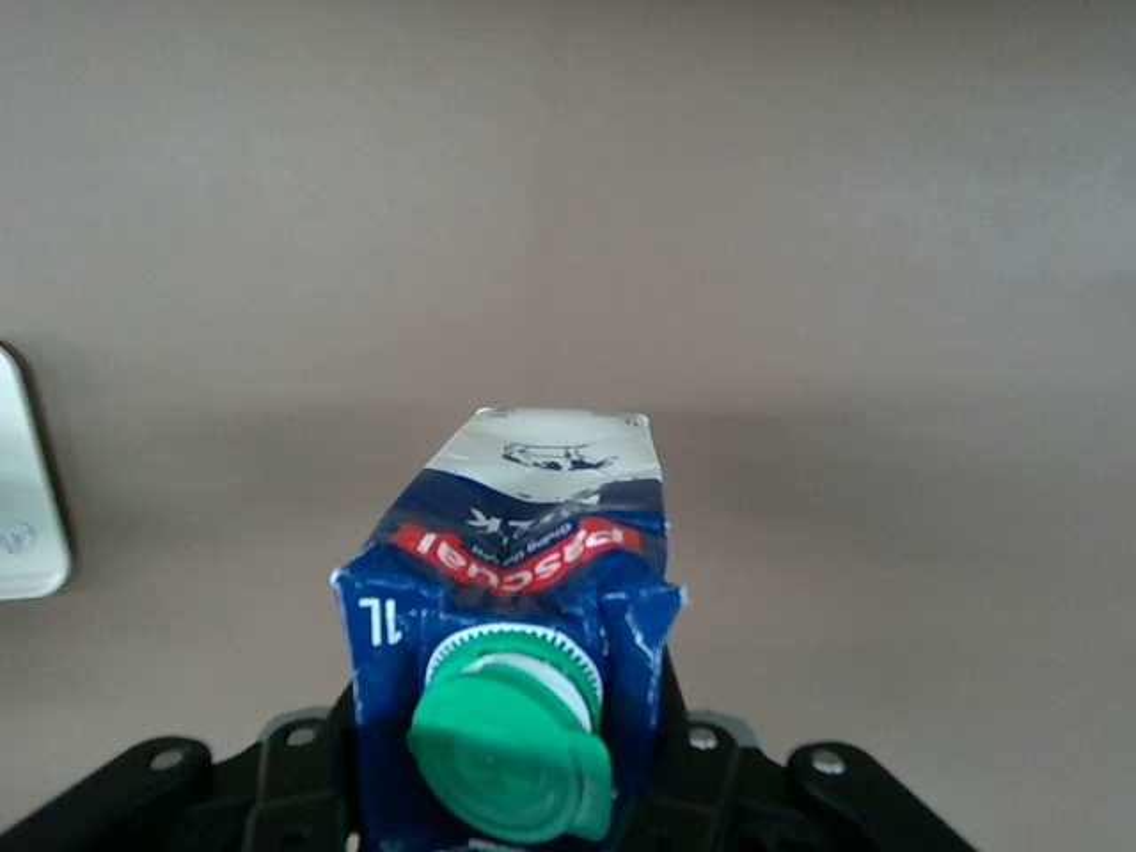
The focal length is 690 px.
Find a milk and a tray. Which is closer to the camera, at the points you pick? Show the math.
Milk: pixel (515, 552), depth ≈ 12.4 cm
Tray: pixel (22, 497), depth ≈ 55.6 cm
Compare the depths: 12.4 < 55.6
Answer: milk
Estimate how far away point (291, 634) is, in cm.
59.3
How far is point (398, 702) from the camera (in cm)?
11.2
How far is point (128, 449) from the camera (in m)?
0.554
